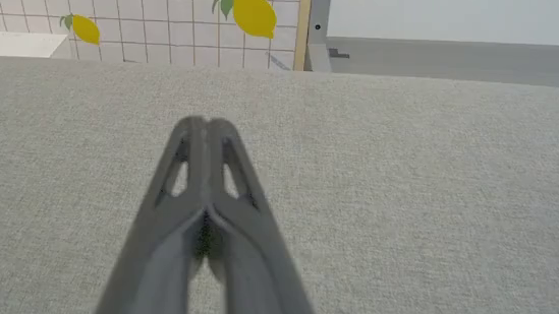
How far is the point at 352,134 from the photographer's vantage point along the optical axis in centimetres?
37.1

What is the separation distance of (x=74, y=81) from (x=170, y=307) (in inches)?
14.97

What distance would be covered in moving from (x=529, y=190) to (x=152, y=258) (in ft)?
1.028

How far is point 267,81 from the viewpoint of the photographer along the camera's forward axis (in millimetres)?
428

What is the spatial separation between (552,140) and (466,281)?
0.547 feet

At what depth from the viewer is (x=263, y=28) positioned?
928 mm

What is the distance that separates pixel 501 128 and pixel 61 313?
0.319 m

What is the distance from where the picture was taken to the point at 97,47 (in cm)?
93.7

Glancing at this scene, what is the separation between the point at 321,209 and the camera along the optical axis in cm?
30.6

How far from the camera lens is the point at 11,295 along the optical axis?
24.0 cm

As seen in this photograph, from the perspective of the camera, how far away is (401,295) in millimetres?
266

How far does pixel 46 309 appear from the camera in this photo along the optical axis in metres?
0.238

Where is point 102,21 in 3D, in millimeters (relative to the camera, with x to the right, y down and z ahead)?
(-341, -261, 925)

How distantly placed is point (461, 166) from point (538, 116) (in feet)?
0.350

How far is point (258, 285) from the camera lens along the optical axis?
73 millimetres

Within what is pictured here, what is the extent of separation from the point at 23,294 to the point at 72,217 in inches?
2.05

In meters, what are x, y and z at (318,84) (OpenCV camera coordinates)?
(0.033, -0.061, 0.433)

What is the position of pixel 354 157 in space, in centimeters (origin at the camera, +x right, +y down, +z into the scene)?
(4.8, -0.1, 34.7)
